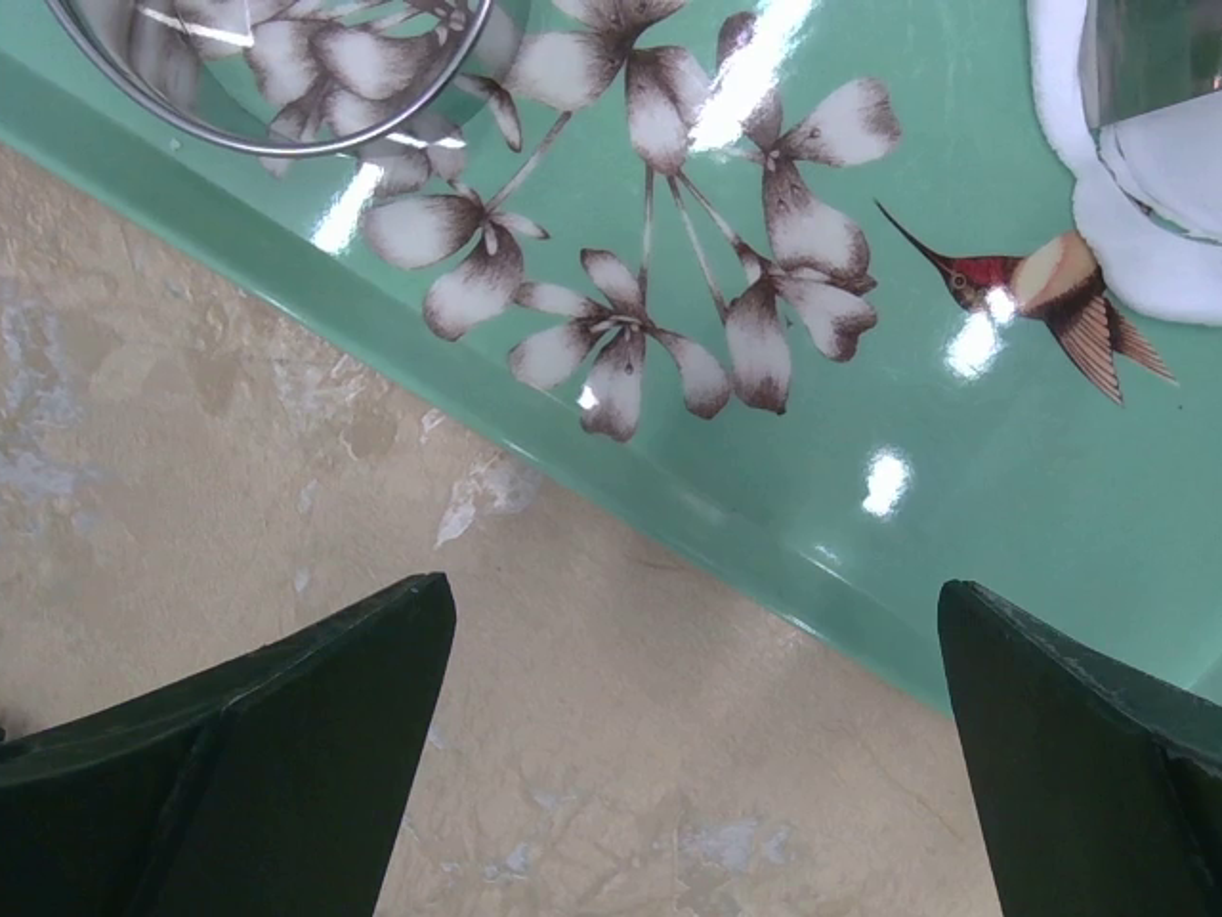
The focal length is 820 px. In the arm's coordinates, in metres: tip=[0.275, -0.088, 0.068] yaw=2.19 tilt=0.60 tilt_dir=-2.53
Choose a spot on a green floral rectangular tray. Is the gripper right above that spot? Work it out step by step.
Green floral rectangular tray: at (867, 447)
Going straight down, the gripper lands at: (699, 514)
Offset right in the image: about 0.041 m
Offset up in the image: about 0.015 m
Image right, in the arm's axes = (cos(yaw), sin(yaw)) = (cos(2.19), sin(2.19)) = (-0.580, 0.814)
Image up, in the arm's axes = (-sin(yaw), cos(yaw)) = (-0.814, -0.580)
Move = offset right * image right + offset up * image up = 0.041 * (-0.580, 0.814) + 0.015 * (-0.814, -0.580) = (-0.036, 0.025) m
New position = tip + move = (0.275, -0.088) + (-0.036, 0.025) = (0.239, -0.063) m
Distance to move = sqrt((-0.036)^2 + 0.025^2) = 0.044 m
Lined up (within 0.02 m)? 0.044 >= 0.02, so no
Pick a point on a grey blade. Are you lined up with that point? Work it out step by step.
Grey blade: at (1171, 48)
Going straight down, the gripper lands at: (699, 514)
Offset right in the image: about 0.100 m
Offset up in the image: about 0.104 m
Image right, in the arm's axes = (cos(yaw), sin(yaw)) = (cos(2.19), sin(2.19)) = (-0.580, 0.814)
Image up, in the arm's axes = (-sin(yaw), cos(yaw)) = (-0.814, -0.580)
Move = offset right * image right + offset up * image up = 0.100 * (-0.580, 0.814) + 0.104 * (-0.814, -0.580) = (-0.143, 0.021) m
New position = tip + move = (0.275, -0.088) + (-0.143, 0.021) = (0.132, -0.067) m
Distance to move = sqrt((-0.143)^2 + 0.021^2) = 0.145 m
Lined up (within 0.02 m)? 0.145 >= 0.02, so no
